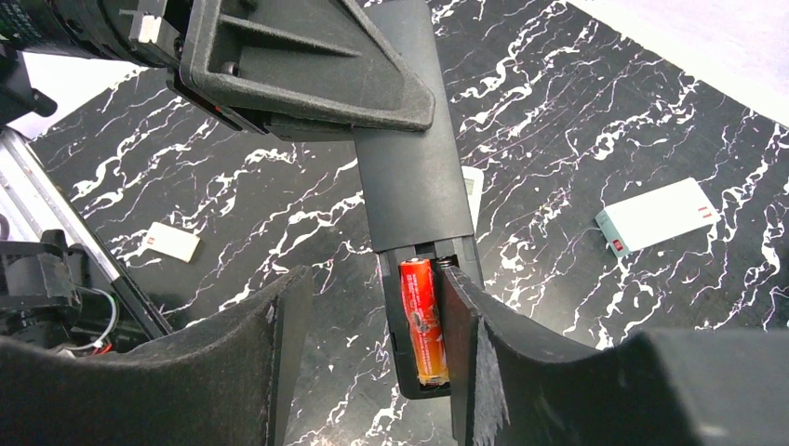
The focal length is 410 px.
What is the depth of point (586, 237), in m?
0.47
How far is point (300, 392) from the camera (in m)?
0.41
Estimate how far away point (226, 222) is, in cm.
48.7
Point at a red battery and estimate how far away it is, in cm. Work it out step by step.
Pixel: (420, 302)
Edge pixels: (413, 259), (434, 385)
Span in the image = √((434 − 413)² + (385 − 259)²) = 128 px
Physical span ≈ 4.4 cm
Distance = focal length × physical span / span in the image = 410 × 4.4 / 128 = 14.1 cm
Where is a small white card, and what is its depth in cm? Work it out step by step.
Pixel: (168, 241)
Edge pixels: (147, 233), (194, 250)
Span in the image = √((194 − 147)² + (250 − 233)²) = 50 px
Physical span ≈ 5.9 cm
Distance = focal length × physical span / span in the image = 410 × 5.9 / 50 = 48.4 cm
